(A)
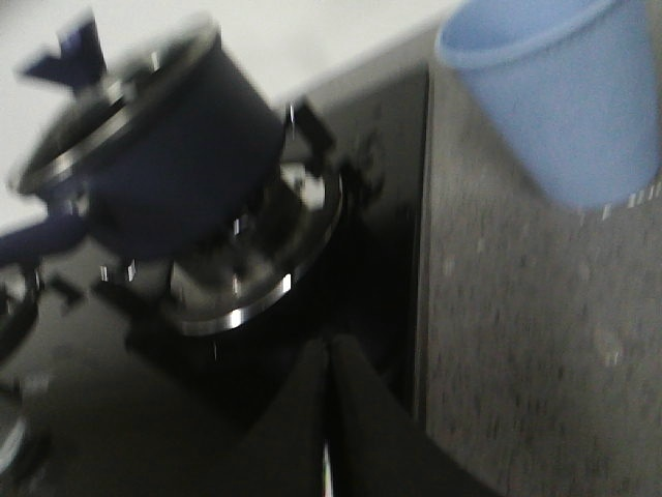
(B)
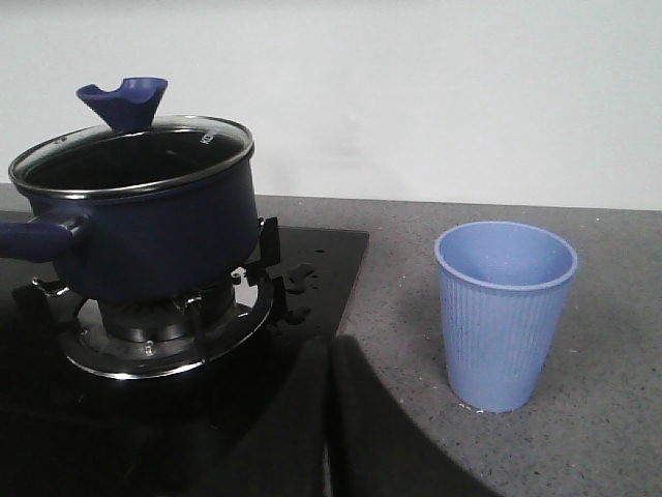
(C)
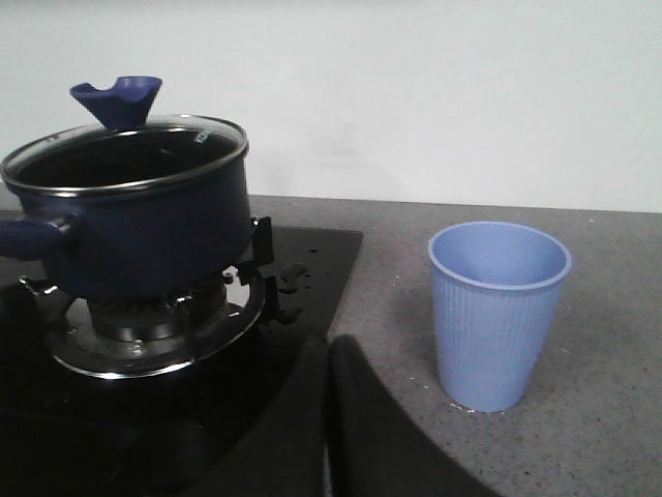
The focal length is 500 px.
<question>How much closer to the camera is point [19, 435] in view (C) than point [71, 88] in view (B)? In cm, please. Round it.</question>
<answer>32 centimeters</answer>
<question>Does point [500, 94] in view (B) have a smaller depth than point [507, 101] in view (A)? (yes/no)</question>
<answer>No</answer>
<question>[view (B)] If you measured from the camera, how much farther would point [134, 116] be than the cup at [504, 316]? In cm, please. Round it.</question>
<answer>8 centimeters</answer>
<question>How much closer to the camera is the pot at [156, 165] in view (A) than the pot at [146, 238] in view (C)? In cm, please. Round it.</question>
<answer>5 centimeters</answer>
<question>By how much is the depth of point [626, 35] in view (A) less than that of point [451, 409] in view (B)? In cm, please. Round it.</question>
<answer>16 centimeters</answer>
